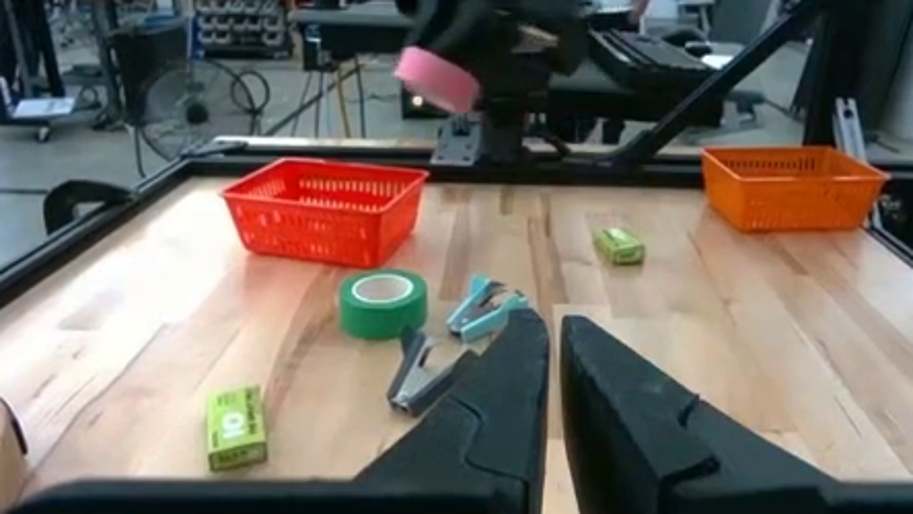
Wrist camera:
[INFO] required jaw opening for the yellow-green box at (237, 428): 1.1 in
